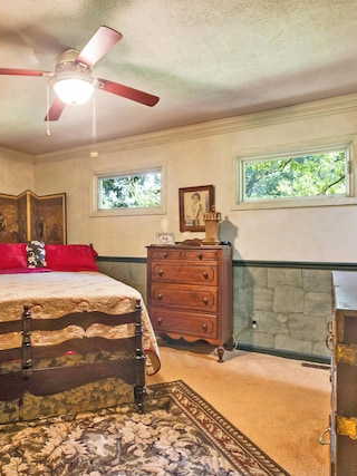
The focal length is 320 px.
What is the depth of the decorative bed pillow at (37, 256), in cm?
425.4
